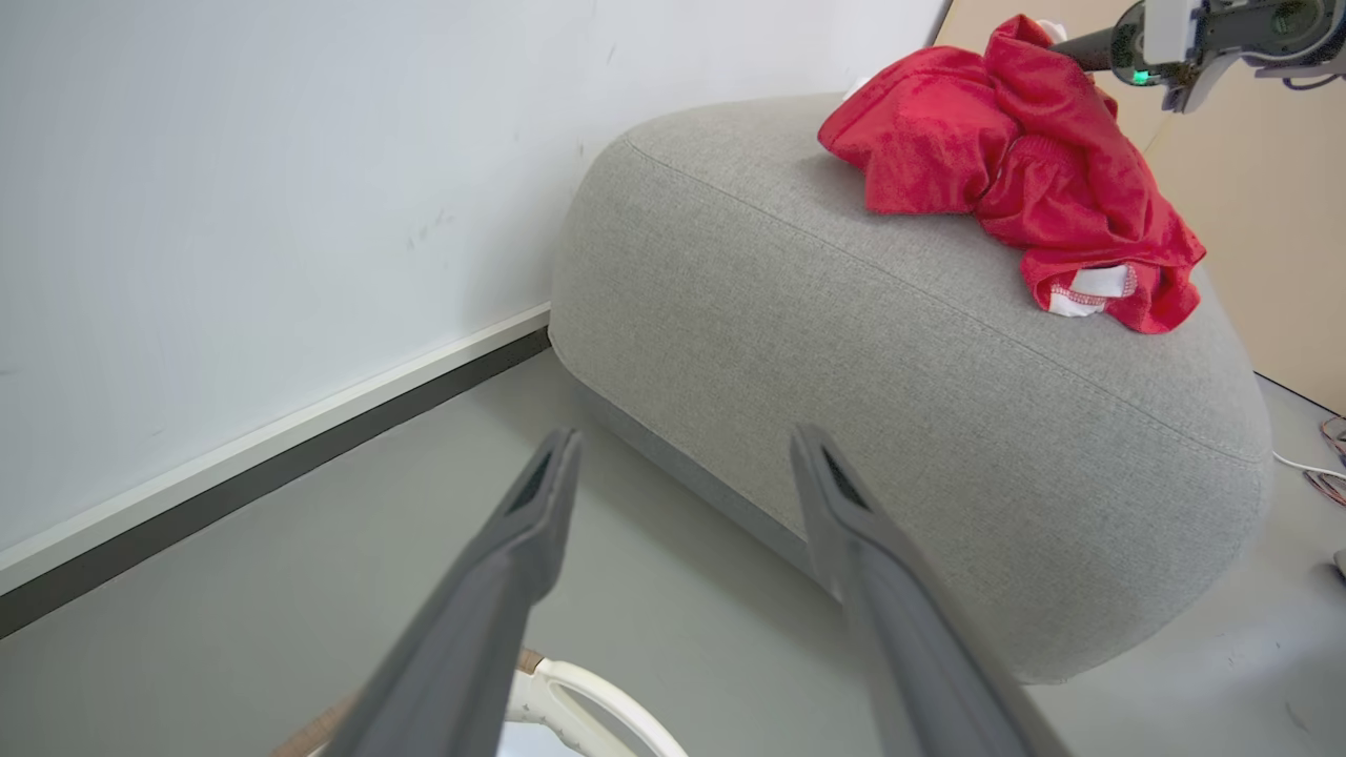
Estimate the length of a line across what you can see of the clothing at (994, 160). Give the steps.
Actual span ≈ 20.3 cm
Edges: (918, 51), (1101, 312)
Span in the image = √((1101 − 918)² + (312 − 51)²) = 319 px
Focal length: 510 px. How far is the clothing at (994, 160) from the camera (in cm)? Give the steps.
Distance from the camera = focal length × actual span / span in the image = 510 × 20.3 / 319 = 32.5 cm
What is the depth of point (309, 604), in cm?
40.0
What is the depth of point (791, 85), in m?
0.85
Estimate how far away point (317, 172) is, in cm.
35.9
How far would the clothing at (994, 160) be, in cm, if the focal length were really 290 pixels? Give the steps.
Distance from the camera = focal length × actual span / span in the image = 290 × 20.3 / 319 = 18.5 cm
